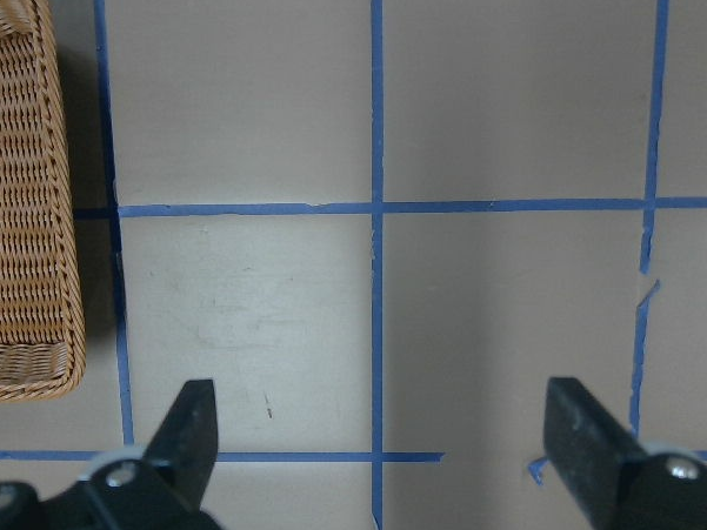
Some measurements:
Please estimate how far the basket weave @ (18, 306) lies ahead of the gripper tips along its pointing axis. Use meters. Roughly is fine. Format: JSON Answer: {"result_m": 0.31}
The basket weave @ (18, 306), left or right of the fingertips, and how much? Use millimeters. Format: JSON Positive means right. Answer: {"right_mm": -305}
